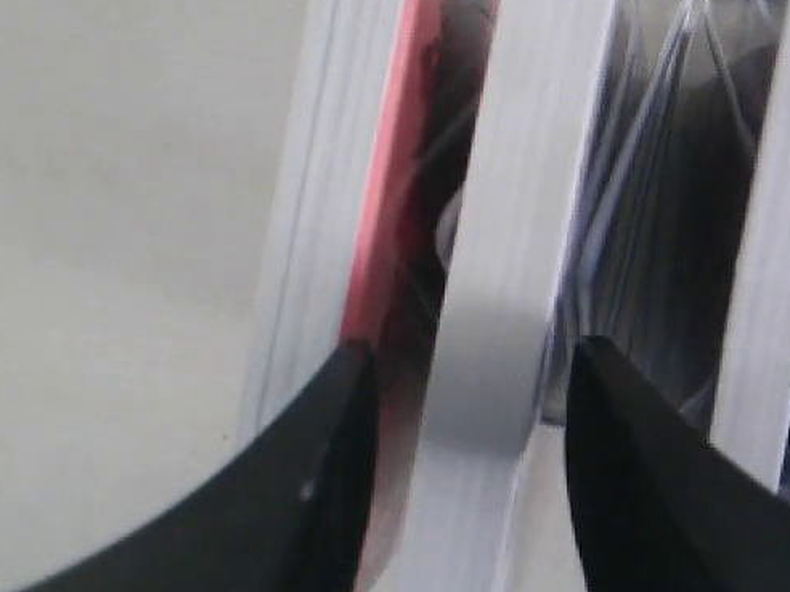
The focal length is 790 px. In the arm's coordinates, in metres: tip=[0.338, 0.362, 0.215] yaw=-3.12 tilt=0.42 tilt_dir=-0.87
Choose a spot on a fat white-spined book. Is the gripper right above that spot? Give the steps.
Fat white-spined book: at (511, 158)
Where the gripper would land: (480, 392)
Error right in the picture ≈ 0.005 m
Error up in the picture ≈ 0.037 m
Picture right, in the arm's axes = (cos(yaw), sin(yaw)) = (cos(-3.12), sin(-3.12)) = (-1.000, -0.022)
Picture up, in the arm's axes = (-sin(yaw), cos(yaw)) = (0.022, -1.000)
Move = error right * picture right + error up * picture up = 0.005 * (-1.000, -0.022) + 0.037 * (0.022, -1.000) = (-0.004, -0.037) m
Target = tip + move = (0.338, 0.362) + (-0.004, -0.037) = (0.334, 0.325) m
Distance to move = sqrt((-0.004)^2 + (-0.037)^2) = 0.037 m
Lined up (within 0.02 m)? 0.037 >= 0.02, so no
